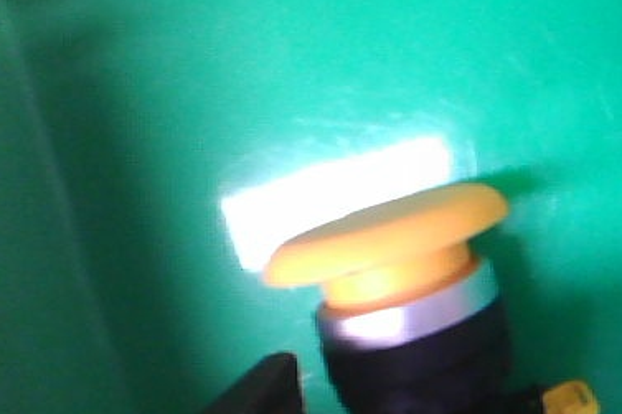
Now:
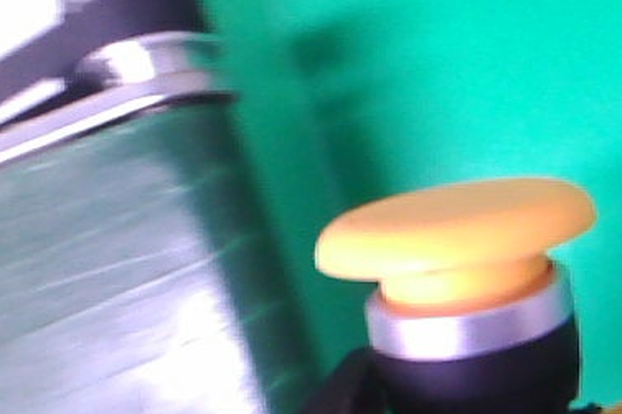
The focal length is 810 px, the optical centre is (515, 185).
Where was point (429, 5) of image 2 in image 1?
out of view
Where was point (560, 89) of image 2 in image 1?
[412, 38]
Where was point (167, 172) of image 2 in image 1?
out of view
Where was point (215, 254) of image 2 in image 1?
out of view
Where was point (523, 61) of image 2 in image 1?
out of view
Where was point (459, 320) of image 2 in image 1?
moved
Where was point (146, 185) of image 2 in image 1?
out of view
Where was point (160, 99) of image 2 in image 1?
out of view
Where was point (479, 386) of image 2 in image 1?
moved
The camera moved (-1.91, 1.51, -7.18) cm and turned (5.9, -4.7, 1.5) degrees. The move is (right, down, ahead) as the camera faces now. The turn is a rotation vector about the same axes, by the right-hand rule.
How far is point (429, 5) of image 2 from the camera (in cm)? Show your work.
Same point in image 1: out of view, so can't triangulate
Depth: about 22.8 cm
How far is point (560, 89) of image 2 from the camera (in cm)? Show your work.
Same point in image 1: (412, 38)
Lens distortion: small
Corrected for the turn = (412, 38) rotated by (-5.9, 4.7, -1.5) degrees = (477, 125)
Disparity in x = 477 - 560 = -83 px
Pixels from centre = 477 - 515 = -38 px
Depth = (focal length * move right - pixels from centre * move ahead) / disparity = (810 * (-1.91) - (-38) * (-7.18)) / (-83) = (-1547.1 - 272.84) / (-83) = -1819.94 / (-83) = 21.9 cm
